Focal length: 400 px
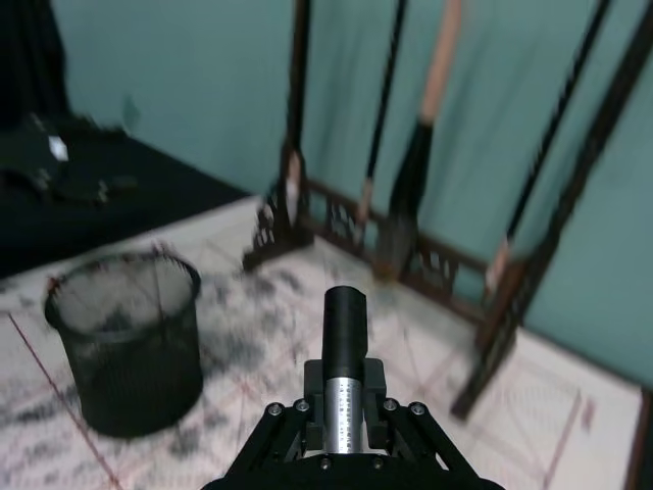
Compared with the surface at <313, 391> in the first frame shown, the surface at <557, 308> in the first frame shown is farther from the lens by 24.2 cm.
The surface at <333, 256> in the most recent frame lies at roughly 48.1 cm from the camera.
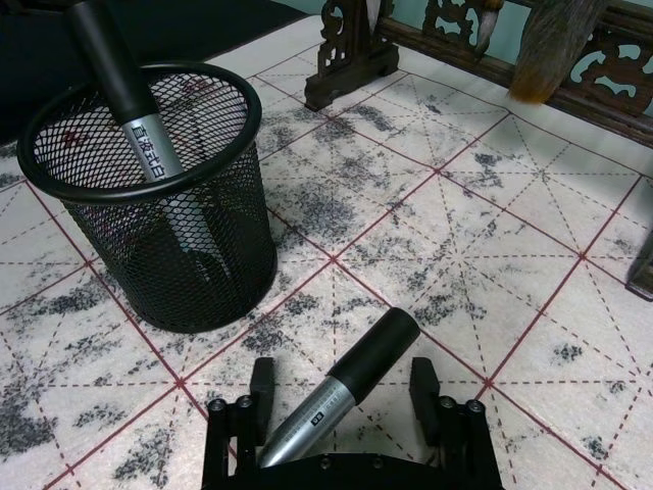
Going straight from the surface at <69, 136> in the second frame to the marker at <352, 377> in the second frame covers 16.0 cm.
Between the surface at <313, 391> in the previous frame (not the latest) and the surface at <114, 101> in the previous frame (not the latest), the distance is 82.7 cm.
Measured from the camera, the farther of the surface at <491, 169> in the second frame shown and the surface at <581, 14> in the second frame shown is the surface at <491, 169> in the second frame shown.
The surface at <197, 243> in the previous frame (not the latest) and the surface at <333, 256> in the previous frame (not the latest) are 16.2 cm apart.
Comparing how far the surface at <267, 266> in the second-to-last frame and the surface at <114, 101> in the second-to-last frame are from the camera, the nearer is the surface at <267, 266> in the second-to-last frame.
